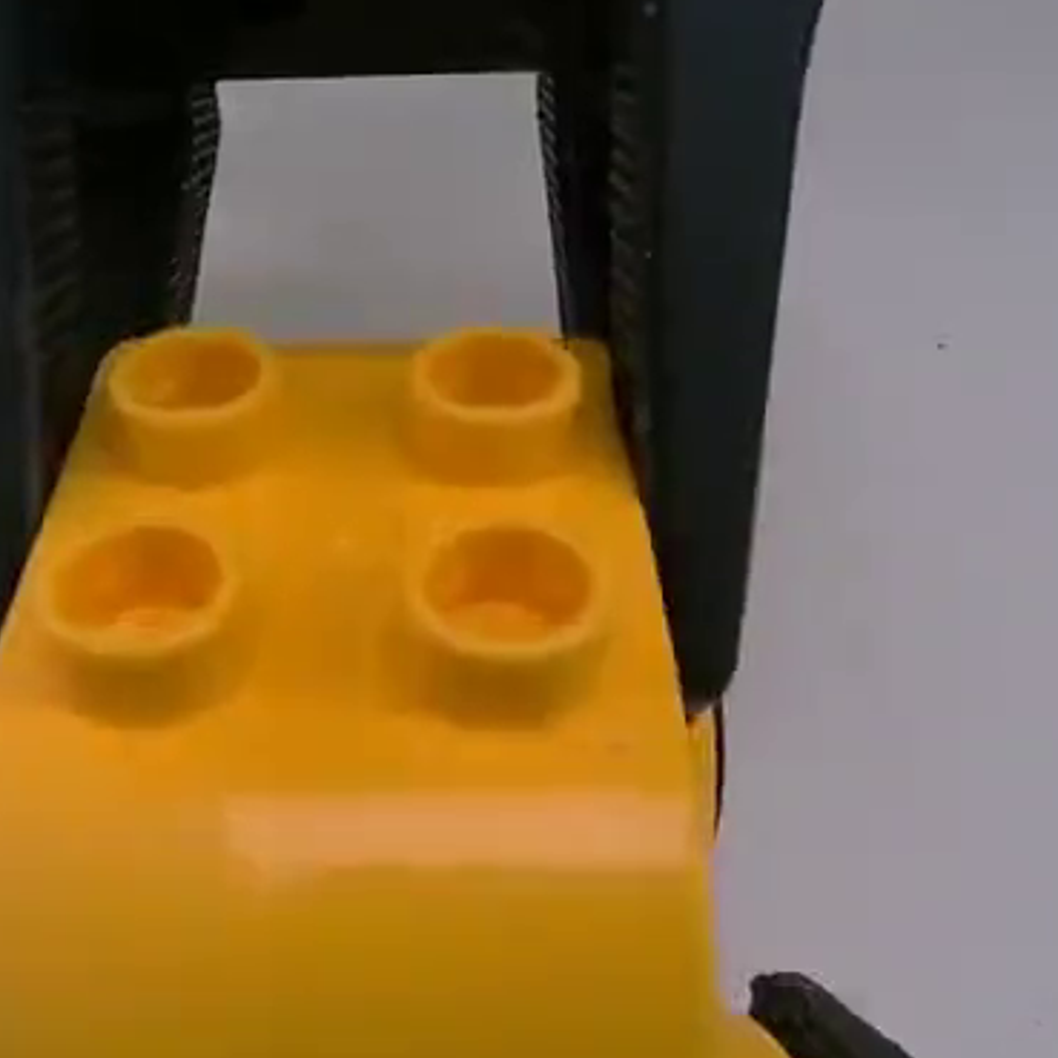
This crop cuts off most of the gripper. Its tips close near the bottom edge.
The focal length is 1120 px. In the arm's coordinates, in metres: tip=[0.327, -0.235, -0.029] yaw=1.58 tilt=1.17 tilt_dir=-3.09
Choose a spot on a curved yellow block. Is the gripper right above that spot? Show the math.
Curved yellow block: at (451, 841)
Where the gripper would land: (394, 1042)
Error right in the picture ≈ 0.007 m
Error up in the picture ≈ -0.010 m, ignoring height (the point only appears above the landing spot because of the viewpoint)
Picture right, in the arm's axes = (cos(yaw), sin(yaw)) = (cos(1.58), sin(1.58)) = (-0.009, 1.000)
Picture up, in the arm's axes = (-sin(yaw), cos(yaw)) = (-1.000, -0.009)
Move = error right * picture right + error up * picture up = 0.007 * (-0.009, 1.000) + (-0.010) * (-1.000, -0.009) = (0.010, 0.007) m
Target = tip + move = (0.327, -0.235) + (0.010, 0.007) = (0.337, -0.228) m
Distance to move = sqrt(0.010^2 + 0.007^2) = 0.012 m
Lined up (within 0.02 m)? 0.012 < 0.02, so yes
